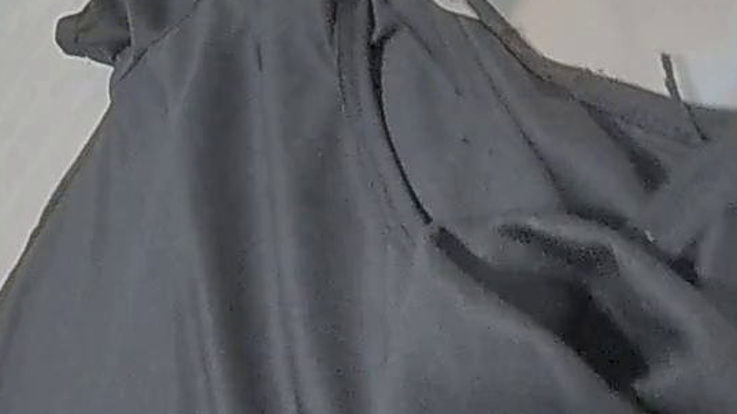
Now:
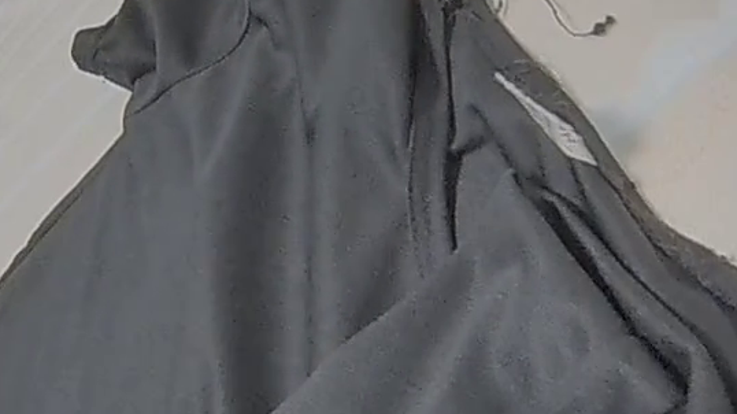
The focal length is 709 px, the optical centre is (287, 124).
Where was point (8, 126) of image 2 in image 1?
[11, 128]
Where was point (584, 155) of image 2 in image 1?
[467, 11]
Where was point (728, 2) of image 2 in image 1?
out of view
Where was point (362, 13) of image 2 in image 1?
out of view
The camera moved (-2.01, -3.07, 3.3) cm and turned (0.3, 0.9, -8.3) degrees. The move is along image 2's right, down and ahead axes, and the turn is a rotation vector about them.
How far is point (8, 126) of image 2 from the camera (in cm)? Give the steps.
Match in image 1: (11, 128)
Lens distortion: too large to triangulate
Depth by eye ≈ 56.7 cm
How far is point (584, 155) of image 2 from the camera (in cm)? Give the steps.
Match in image 1: (467, 11)
Lens distortion: too large to triangulate
Depth by eye ≈ 16.8 cm
